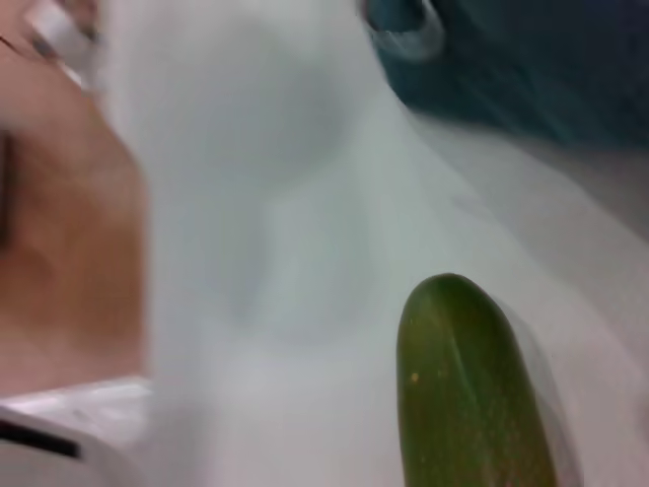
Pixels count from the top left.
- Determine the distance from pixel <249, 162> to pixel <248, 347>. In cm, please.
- Around 9.6cm.
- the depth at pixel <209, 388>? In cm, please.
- Around 28.2cm.
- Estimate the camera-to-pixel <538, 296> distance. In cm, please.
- Around 24.6cm.
